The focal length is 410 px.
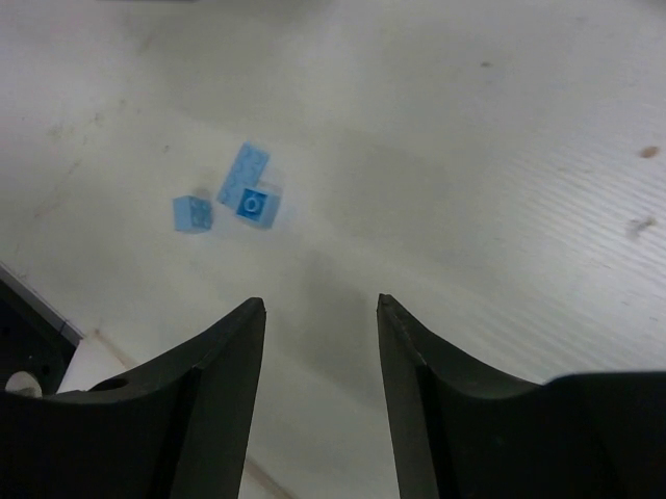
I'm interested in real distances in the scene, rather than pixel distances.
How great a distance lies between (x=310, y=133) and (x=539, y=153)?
9.9 centimetres

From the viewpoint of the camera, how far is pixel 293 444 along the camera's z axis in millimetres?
186

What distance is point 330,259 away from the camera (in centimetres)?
18.6

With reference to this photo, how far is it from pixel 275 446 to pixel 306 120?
0.15m

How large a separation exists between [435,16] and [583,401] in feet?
0.61

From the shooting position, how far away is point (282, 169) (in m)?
0.20

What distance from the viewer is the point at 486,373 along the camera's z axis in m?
0.08

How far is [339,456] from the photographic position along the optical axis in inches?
7.04

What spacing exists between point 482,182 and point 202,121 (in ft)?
0.47

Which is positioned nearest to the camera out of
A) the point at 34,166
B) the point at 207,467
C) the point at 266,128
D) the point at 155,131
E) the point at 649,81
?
the point at 207,467

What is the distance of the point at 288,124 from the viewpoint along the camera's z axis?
0.647ft

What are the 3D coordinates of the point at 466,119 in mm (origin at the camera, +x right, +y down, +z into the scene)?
(55, -56, 171)

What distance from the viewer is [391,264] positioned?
0.18 metres

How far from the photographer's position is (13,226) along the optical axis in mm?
255

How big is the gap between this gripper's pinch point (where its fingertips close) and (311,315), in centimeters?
4.0

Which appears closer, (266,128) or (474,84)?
(474,84)

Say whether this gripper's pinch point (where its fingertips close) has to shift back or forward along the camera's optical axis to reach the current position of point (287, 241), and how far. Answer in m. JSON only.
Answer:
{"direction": "forward", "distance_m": 0.044}

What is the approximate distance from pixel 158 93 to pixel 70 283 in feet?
0.40

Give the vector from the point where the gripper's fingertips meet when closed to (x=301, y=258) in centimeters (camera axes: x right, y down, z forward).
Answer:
(-1.0, -1.7, 4.2)

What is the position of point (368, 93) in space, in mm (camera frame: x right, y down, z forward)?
(15, -72, 185)

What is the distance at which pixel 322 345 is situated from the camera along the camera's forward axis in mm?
185

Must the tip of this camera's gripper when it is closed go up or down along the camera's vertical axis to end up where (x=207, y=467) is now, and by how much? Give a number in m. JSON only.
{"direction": "down", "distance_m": 0.025}

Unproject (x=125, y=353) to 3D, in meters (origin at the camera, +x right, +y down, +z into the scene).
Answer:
(-0.113, 0.055, 0.220)

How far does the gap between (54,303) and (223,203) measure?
0.415 ft

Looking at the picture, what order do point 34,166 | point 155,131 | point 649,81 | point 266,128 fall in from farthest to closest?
point 34,166 → point 155,131 → point 266,128 → point 649,81

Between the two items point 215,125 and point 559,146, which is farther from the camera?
point 215,125

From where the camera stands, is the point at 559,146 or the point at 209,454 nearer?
the point at 209,454
